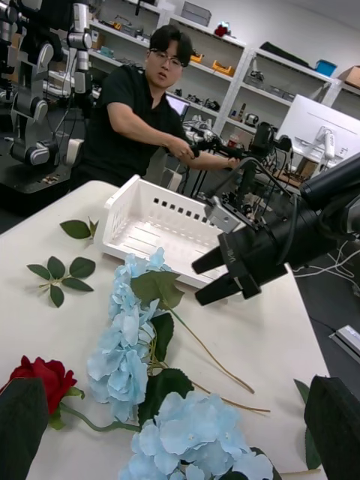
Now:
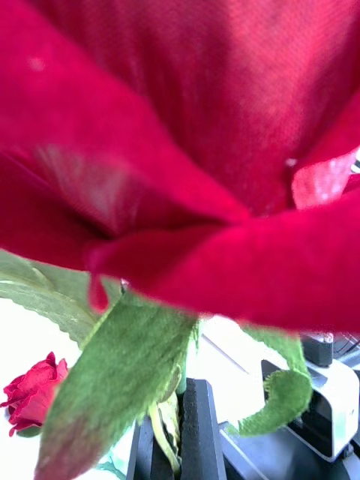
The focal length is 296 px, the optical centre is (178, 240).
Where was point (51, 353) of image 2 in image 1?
[23, 358]
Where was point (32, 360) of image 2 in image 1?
[10, 367]
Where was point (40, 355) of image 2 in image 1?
[17, 360]
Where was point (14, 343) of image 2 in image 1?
out of view
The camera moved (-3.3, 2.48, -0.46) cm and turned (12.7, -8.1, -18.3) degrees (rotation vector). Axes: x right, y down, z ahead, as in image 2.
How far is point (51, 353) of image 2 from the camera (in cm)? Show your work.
Same point in image 1: (23, 358)
Lens distortion: small
Corrected for the turn = (23, 358) rotated by (-12.7, 8.1, 18.3) degrees = (21, 377)
Parallax in x = 21 - 51 = -30 px
Pixels from centre = 21 - 178 = -157 px
Depth = (focal length * move right - pixels from centre * move ahead) / parallax = (296 * (-3.3) - (-157) * (-0.46)) / (-30) = (-976.8 - 72.22) / (-30) = -1049.02 / (-30) = 35.0 cm
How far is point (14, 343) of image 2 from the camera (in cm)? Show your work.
Same point in image 1: out of view, so can't triangulate
Depth by eye: about 38.3 cm
